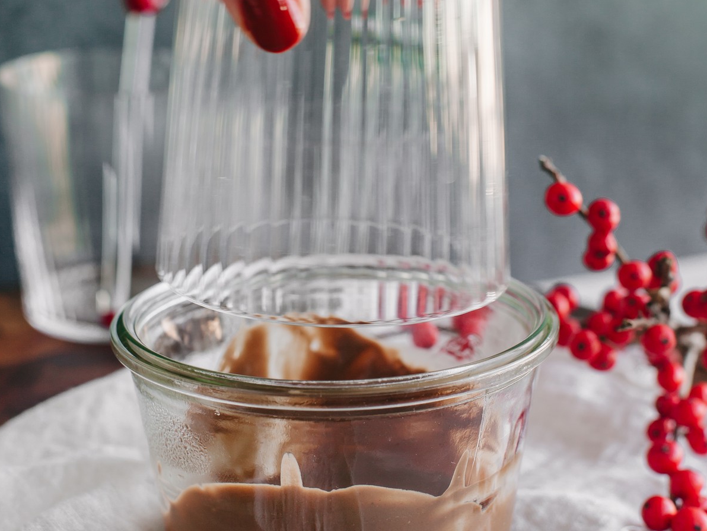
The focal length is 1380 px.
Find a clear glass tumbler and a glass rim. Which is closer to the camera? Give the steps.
Clear glass tumbler: at (348, 120), depth ~ 35.8 cm
Glass rim: at (331, 389), depth ~ 30.3 cm
Compare the depths: 30.3 < 35.8
Answer: glass rim
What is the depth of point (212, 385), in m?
0.31
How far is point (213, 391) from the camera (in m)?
0.31
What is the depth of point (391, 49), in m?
0.35
